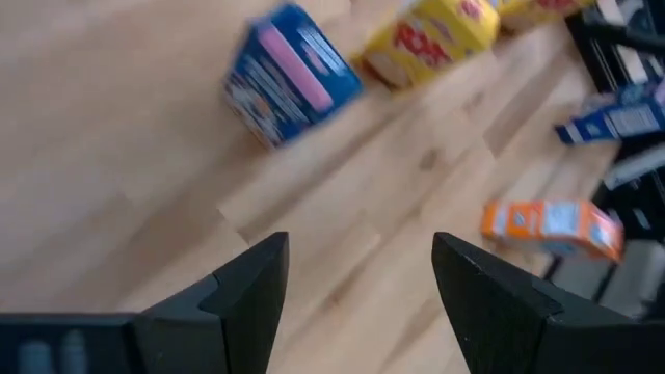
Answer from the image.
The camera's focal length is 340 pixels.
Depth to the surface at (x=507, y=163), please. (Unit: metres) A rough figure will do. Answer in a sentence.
The surface at (x=507, y=163) sits about 0.47 meters away.
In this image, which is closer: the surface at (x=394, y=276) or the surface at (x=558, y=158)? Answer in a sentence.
The surface at (x=394, y=276) is the nearer one.
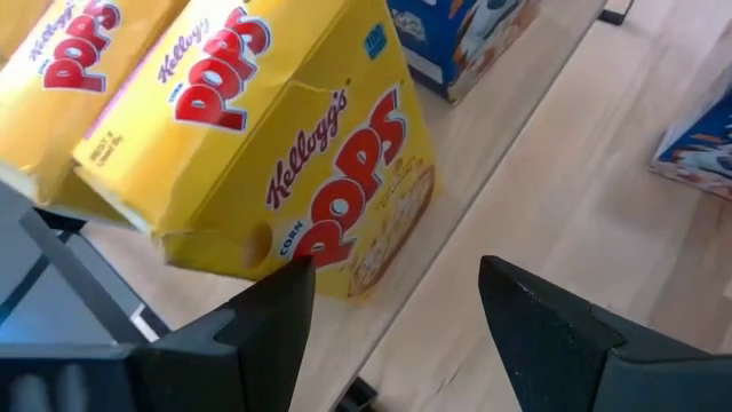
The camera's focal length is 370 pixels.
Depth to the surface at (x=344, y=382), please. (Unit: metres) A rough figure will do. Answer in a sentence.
The surface at (x=344, y=382) sits about 0.17 meters away.
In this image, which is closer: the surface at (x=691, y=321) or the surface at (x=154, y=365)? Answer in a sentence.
The surface at (x=154, y=365) is the nearer one.
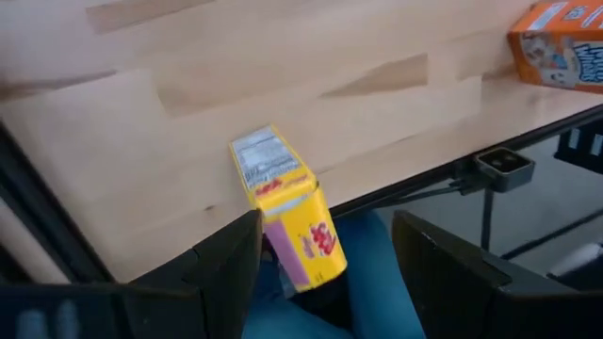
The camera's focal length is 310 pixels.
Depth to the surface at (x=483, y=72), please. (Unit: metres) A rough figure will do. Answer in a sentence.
The surface at (x=483, y=72) sits about 0.33 meters away.
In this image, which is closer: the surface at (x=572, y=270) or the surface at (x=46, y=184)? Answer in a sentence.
The surface at (x=46, y=184) is the nearer one.
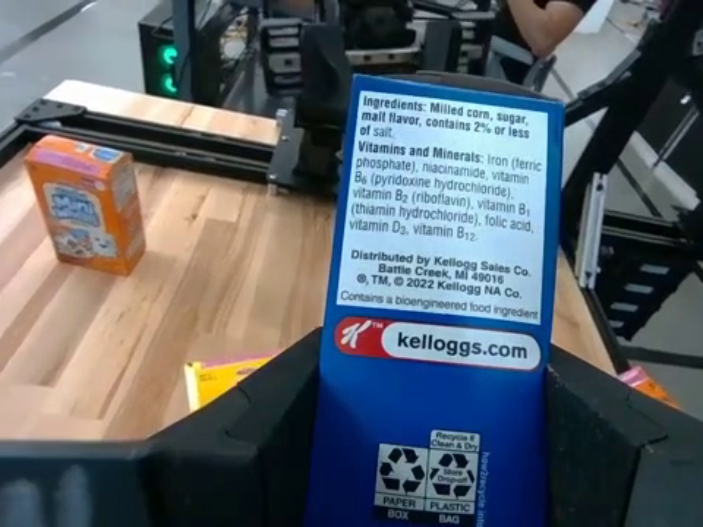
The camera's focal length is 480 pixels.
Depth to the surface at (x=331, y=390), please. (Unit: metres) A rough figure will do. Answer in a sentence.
The surface at (x=331, y=390) sits about 0.08 meters away.
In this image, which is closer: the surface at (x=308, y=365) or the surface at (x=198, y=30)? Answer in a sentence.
The surface at (x=308, y=365) is the nearer one.
